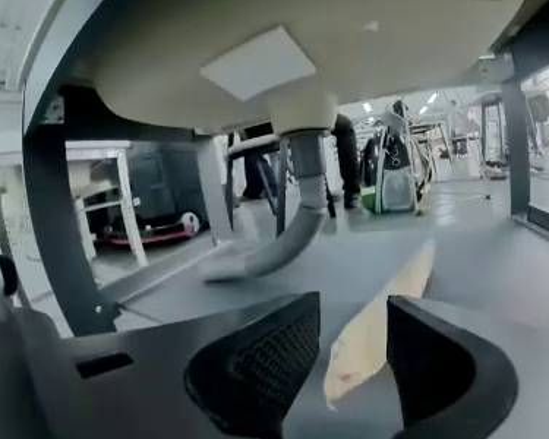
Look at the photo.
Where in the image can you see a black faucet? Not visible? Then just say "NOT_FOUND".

NOT_FOUND

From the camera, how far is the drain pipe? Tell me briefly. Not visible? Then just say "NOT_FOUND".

9.6 in.

